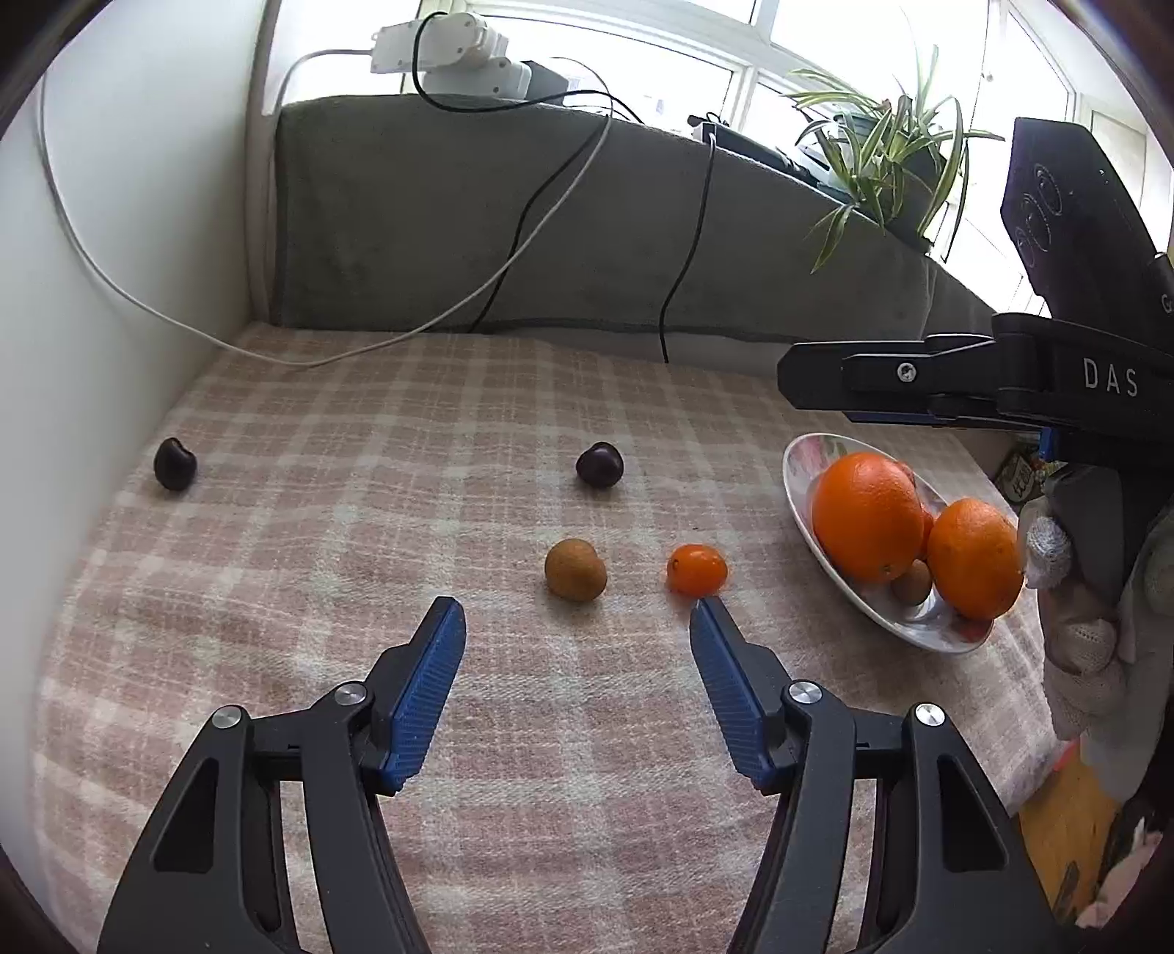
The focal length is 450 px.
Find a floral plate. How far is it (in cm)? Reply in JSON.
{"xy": [799, 470], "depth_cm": 25.1}
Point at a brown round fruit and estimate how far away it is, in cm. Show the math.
Pixel: (574, 569)
Edges: (575, 537), (575, 603)
Span in pixels = 603 - 537 = 66 px
Actual span: about 2.7 cm
Distance from the camera = focal length * actual span / span in pixels = 450 * 2.7 / 66 = 18.4 cm
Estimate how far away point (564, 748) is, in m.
0.139
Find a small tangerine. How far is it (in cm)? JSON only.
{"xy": [698, 569], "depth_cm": 19.1}
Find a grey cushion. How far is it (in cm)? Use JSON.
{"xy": [456, 219], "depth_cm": 29.1}
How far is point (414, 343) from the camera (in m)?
0.317
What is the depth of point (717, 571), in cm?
19.3
